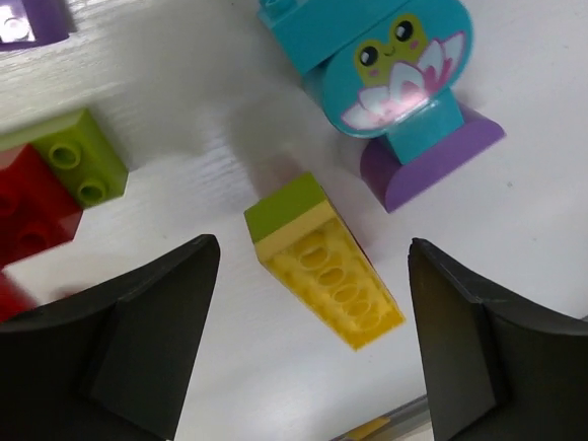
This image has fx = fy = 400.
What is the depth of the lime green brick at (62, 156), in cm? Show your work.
Actual span ≈ 3.4 cm
Edge pixels: (49, 119), (79, 205)
Span in the image = √((79 − 49)² + (205 − 119)²) = 91 px
Distance = focal length × actual span ÷ span in the image = 400 × 3.4 ÷ 91 = 14.9 cm
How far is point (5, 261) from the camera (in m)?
0.130
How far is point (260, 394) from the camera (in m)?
0.279
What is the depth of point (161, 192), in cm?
17.8
